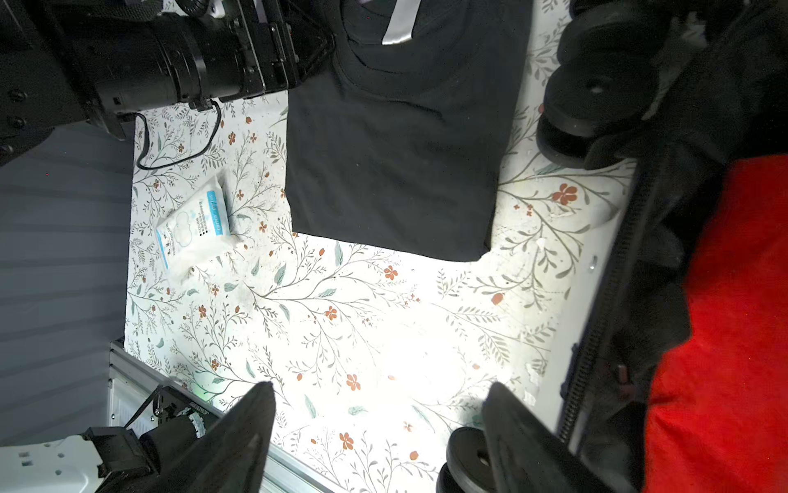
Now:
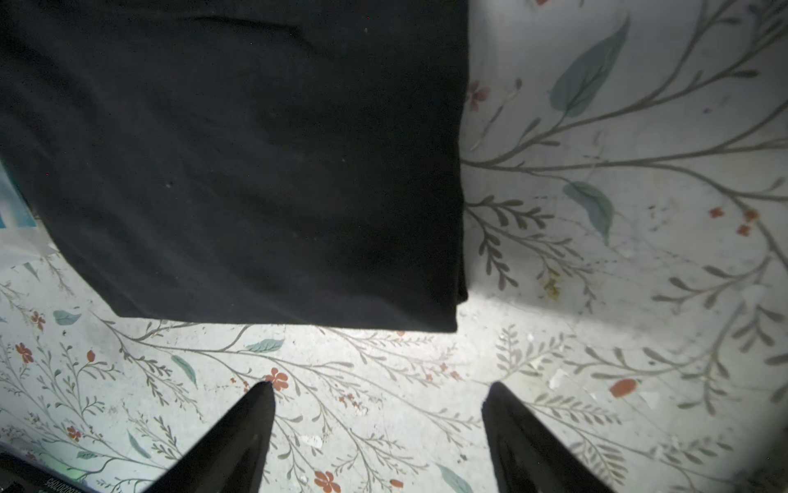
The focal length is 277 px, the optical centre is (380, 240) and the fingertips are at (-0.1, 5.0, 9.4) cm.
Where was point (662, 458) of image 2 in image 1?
[524, 340]
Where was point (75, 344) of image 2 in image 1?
[230, 303]
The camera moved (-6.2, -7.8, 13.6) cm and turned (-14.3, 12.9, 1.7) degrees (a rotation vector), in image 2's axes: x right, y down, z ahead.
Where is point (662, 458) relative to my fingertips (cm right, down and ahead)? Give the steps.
Match in image 1: (524, 340)
Lens distortion: small
Without the rotation = (524, 340) rotated by (14.3, -12.9, -1.7) degrees = (448, 259)
Shift in x = 448 − 662 = -214 px
Pixels from centre = 448 − 380 = 68 px
Depth = (focal length × move right − pixels from centre × move ahead) ÷ shift = (277 × (-6.2) − 68 × 13.6) ÷ (-214) = (-1717.4 − 924.8) ÷ (-214) = -2642.2 ÷ (-214) = 12.3 cm
Right of the camera ≈ 12.6 cm
Down from the camera ≈ 9.1 cm
From the fingertips = (right, down, depth) − fingertips = (12.6, 9.1, 12.3) − (-0.1, 5.0, 9.4) = (12.7, 4.1, 2.9) cm
Between the fingers? no
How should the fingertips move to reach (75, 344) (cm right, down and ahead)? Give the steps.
Match in image 1: (230, 303)
Lens distortion: small
Without the rotation = (230, 303) rotated by (14.3, -12.9, -1.7) degrees = (144, 243)
Shift in y = 243 − 344 = -101 px
Pixels from centre = 243 − 240 = 3 px
Depth = (focal length × move down − pixels from centre × move ahead) ÷ shift = (277 × (-7.8) − 3 × 13.6) ÷ (-101) = (-2160.6 − 40.8) ÷ (-101) = -2201.4 ÷ (-101) = 21.8 cm
Right of the camera ≈ -24.1 cm
Down from the camera ≈ 7.7 cm
From the fingertips = (right, down, depth) − fingertips = (-24.1, 7.7, 21.8) − (-0.1, 5.0, 9.4) = (-24.0, 2.7, 12.4) cm
Between the fingers? no
